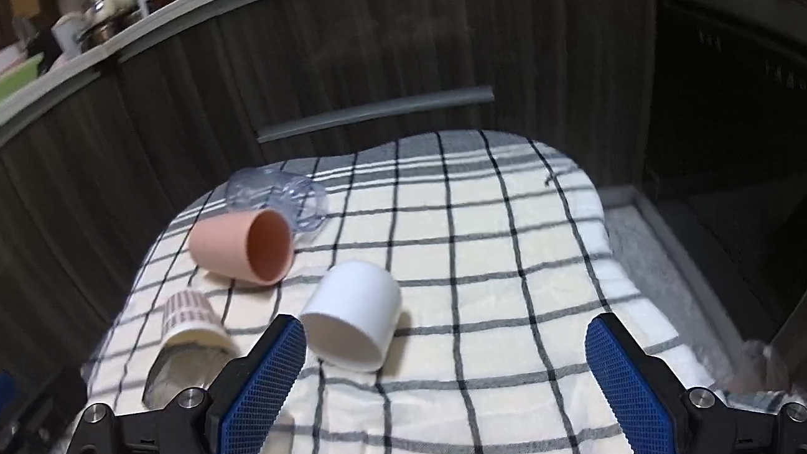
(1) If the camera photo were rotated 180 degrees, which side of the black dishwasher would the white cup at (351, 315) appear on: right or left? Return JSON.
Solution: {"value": "right"}
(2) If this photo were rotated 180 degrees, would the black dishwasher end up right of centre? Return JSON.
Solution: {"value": "no"}
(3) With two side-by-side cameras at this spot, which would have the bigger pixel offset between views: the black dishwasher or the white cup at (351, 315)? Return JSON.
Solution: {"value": "the white cup"}
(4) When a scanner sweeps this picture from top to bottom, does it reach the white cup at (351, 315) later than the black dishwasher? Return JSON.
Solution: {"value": "yes"}
